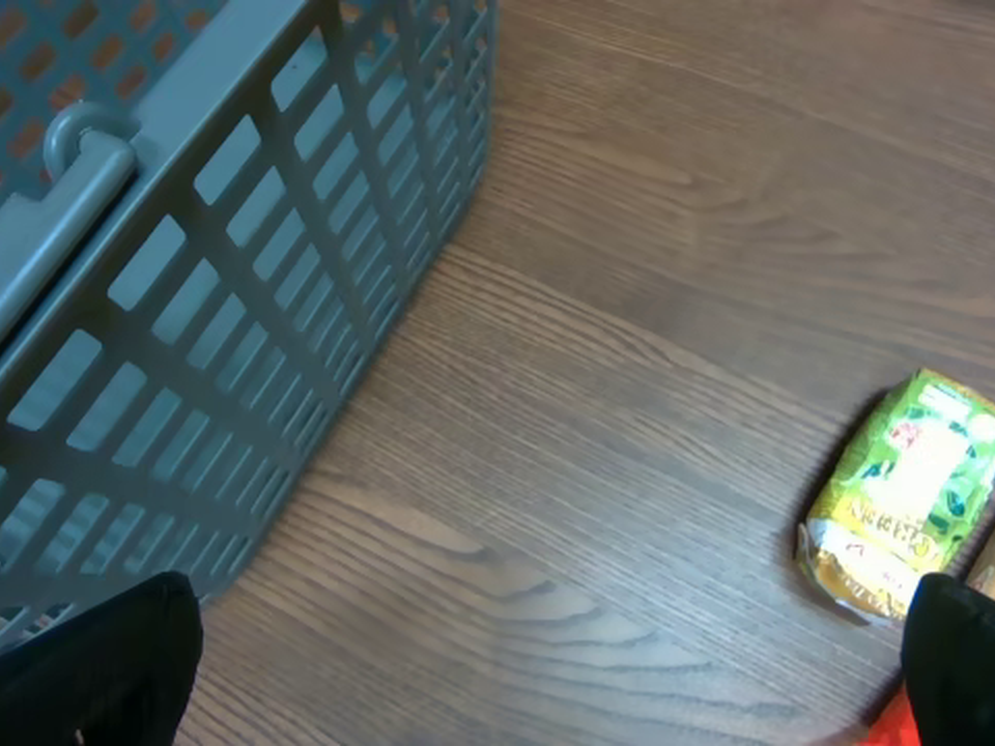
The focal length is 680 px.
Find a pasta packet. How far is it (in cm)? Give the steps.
Position in the image: (890, 525)
Edge pixels: (841, 604), (967, 390)
Size in pixels = √((967 − 841)² + (604 − 390)²) = 248 px
True size ≈ 13.7 cm
Distance = focal length × true size / size in pixels = 680 × 13.7 / 248 = 37.6 cm
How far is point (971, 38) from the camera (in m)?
0.510
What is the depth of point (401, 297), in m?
0.384
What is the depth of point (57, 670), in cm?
6.9
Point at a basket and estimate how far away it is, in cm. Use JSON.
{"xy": [129, 349], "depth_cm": 18.9}
